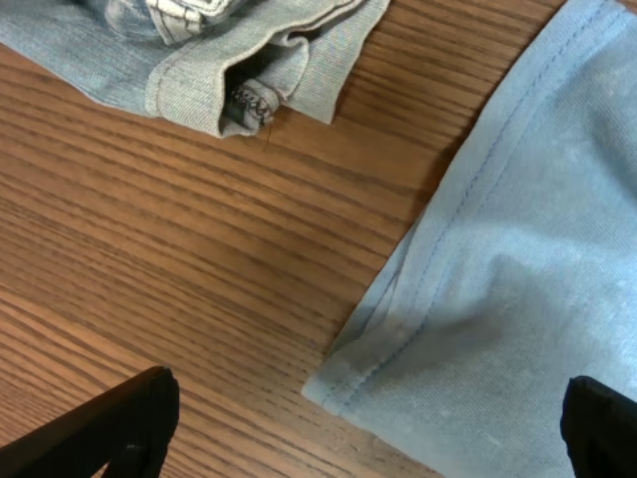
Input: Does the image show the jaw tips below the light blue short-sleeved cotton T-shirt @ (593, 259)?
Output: Yes.
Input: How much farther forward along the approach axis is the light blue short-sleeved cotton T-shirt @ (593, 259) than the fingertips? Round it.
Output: Approx. 6 cm.
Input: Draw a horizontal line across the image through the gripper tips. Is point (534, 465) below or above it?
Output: Point (534, 465) appears below the gripper tips in the image.
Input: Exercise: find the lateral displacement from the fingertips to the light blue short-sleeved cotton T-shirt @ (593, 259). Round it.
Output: From here, 8 cm to the right.
